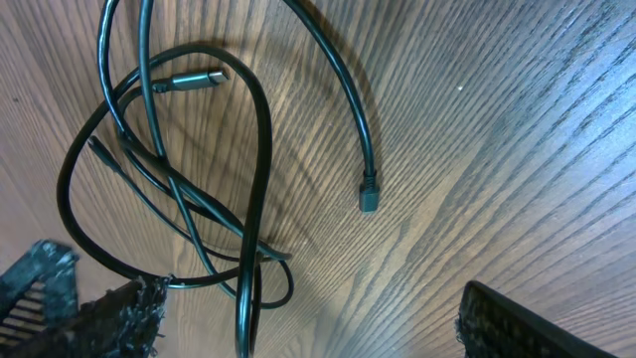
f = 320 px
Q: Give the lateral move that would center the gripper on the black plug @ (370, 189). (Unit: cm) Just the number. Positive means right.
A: 2.9
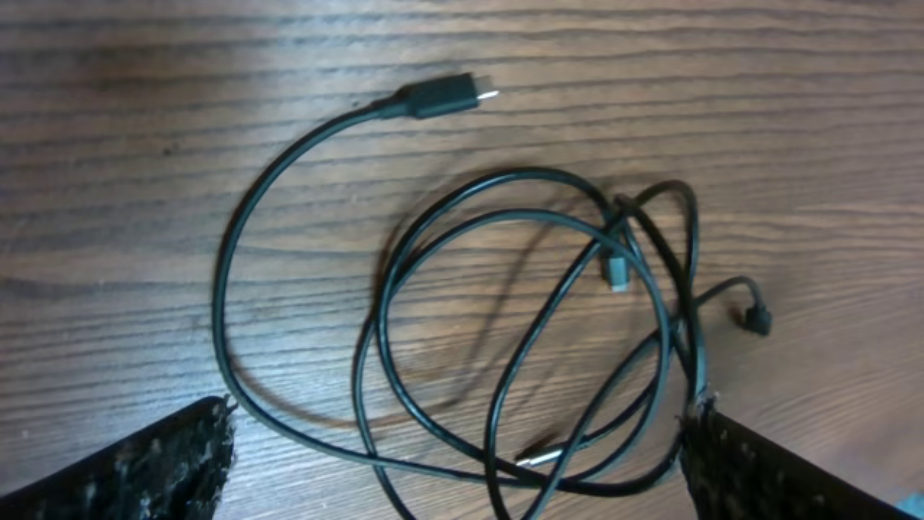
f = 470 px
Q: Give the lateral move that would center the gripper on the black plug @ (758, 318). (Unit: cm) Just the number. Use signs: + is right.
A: 18.2
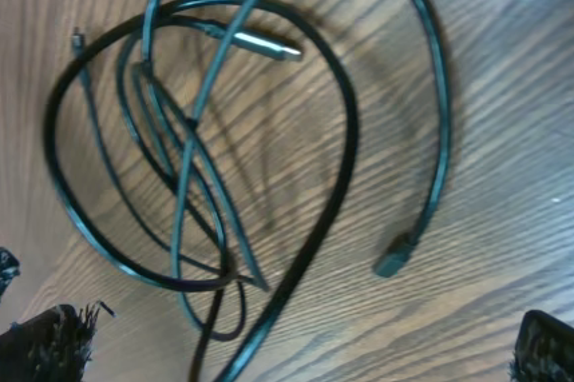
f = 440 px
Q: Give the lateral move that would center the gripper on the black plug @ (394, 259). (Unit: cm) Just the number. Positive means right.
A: 3.8
